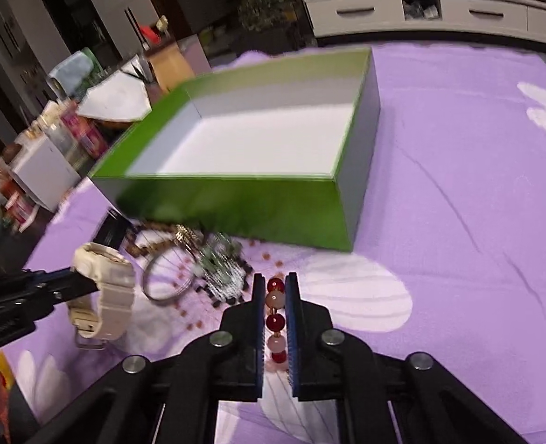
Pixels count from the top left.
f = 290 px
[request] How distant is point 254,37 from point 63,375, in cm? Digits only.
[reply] 190.5
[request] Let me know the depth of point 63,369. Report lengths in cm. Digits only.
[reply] 20.9
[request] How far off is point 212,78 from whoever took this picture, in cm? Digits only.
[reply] 35.6
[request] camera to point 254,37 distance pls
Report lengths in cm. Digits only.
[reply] 156.3
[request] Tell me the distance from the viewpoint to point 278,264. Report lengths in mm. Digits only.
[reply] 217
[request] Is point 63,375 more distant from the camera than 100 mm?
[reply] yes
